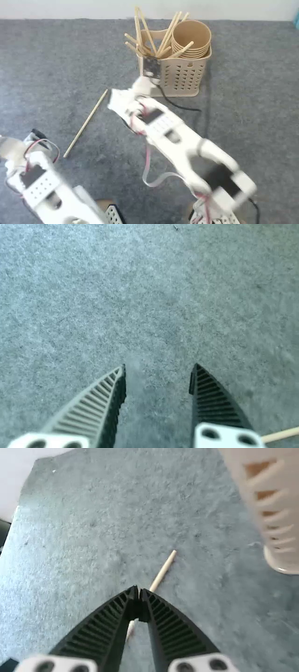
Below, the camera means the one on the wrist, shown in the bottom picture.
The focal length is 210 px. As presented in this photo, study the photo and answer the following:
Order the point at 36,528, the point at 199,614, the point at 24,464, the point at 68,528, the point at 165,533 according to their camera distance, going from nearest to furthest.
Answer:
1. the point at 199,614
2. the point at 165,533
3. the point at 68,528
4. the point at 36,528
5. the point at 24,464

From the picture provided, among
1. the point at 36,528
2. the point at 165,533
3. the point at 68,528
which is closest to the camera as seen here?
the point at 165,533

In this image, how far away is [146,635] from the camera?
0.722 feet

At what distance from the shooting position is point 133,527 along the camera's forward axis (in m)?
0.29

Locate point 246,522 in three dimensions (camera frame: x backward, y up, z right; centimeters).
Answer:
(-20.1, 3.6, 8.8)

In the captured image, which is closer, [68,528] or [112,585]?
[112,585]

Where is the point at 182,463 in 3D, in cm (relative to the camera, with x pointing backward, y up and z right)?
(-27.9, 12.8, 3.8)

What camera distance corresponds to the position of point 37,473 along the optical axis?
23.68 inches

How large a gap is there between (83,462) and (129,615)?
17.28 inches

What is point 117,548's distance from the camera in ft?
0.96

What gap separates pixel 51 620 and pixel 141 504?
222mm

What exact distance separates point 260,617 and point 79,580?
0.25 metres

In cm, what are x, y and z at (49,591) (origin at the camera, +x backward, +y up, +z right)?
(-35.8, -5.2, -17.7)

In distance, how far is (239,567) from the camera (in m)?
0.19

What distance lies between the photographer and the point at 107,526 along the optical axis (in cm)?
32.5

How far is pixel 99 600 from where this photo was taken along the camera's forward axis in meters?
0.28

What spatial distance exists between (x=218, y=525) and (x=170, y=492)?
3.47 inches

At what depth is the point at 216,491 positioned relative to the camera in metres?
0.23

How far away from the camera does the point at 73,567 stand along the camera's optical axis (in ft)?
1.11

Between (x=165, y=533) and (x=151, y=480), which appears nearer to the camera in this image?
(x=165, y=533)

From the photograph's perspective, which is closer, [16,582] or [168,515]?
[168,515]

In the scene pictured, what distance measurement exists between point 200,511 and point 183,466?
8.2 centimetres

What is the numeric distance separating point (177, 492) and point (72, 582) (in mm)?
208
